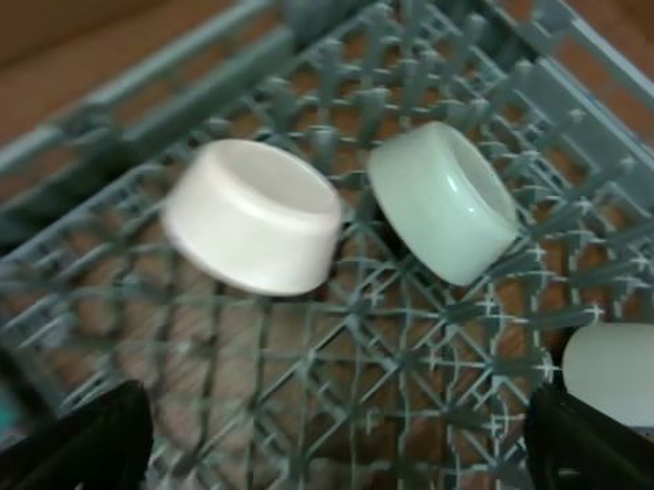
Is the camera closer to pixel (448, 109) than to the pale green bowl at (442, 202)?
no
Compute the depth of the white bowl at (251, 217) in camera coordinates. Report lengths in centimeters. Roughly is fine. Spell it out.
twenty-five centimetres
camera to pixel (143, 233) distance pls
Report lengths in centimeters. Roughly is fine. Spell it out.
thirty-six centimetres
Is it the case that pixel (210, 263) lies farther from the camera than pixel (131, 361)?
no
Camera-to-pixel (269, 304) range, in centimeters? Roughly is fine. Spell it out.
thirty-five centimetres
need distance pixel (143, 233) to the pale green bowl at (442, 202)
Report lengths in centimeters. Roughly is fine. Spell it out.
twenty-four centimetres
